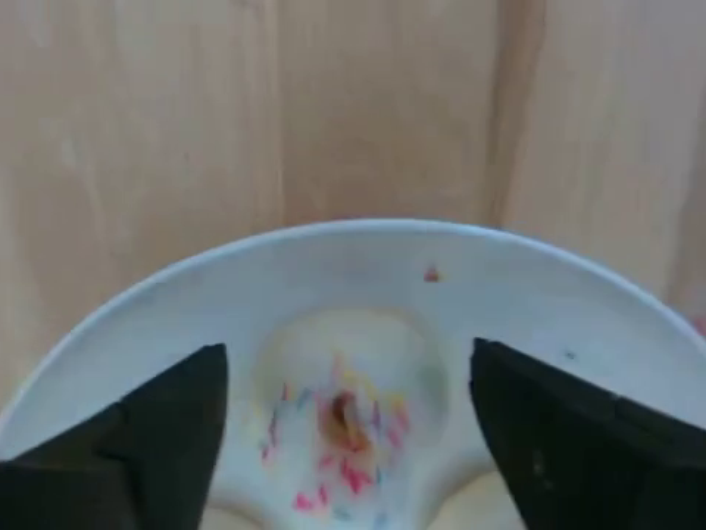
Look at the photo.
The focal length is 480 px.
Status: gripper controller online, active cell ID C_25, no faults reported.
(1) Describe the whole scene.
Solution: A white, round dish sits on a light wooden surface, seen from above. In it is a pale, round item with a small hole and colorful sprinkles, with parts of other pale, rounded items at the bottom edge. Two dark gripper fingers reach in from the lower left and right.
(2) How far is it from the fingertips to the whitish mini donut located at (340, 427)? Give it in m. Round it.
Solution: roughly 0.03 metres
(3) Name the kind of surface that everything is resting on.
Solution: A light wooden surface
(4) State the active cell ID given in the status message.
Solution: C_25
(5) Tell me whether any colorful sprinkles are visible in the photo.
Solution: Yes, there are colorful sprinkles in view.
